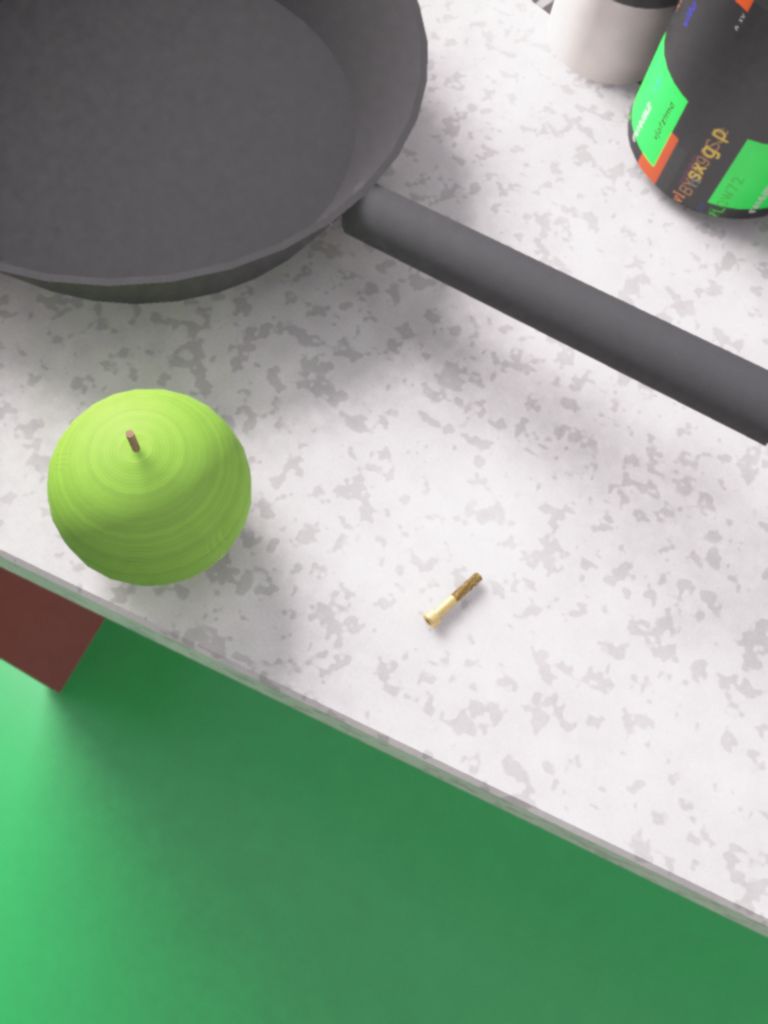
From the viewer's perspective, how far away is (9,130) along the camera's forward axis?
1.178 feet

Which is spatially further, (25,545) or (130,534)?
(25,545)

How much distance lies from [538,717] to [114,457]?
16.6 centimetres

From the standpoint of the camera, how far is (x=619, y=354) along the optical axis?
281 mm

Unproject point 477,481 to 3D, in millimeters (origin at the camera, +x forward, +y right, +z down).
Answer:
(324, 36, -12)

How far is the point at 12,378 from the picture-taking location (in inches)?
12.67

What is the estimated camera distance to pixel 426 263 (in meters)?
0.307

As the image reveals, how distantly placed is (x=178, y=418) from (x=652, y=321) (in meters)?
0.157

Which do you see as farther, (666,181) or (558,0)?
(558,0)

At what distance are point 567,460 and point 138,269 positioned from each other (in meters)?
0.188

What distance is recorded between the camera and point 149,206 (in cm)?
35.2

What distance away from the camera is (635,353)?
10.93 inches

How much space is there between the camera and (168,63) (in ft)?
1.250

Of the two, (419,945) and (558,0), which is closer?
(558,0)

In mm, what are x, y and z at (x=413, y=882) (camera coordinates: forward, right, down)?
(1063, 37, 467)

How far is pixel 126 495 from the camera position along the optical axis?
0.814 feet

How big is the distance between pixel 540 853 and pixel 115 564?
0.976 m

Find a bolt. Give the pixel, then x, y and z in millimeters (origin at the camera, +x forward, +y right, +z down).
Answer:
(451, 600), at (301, 24, 32)
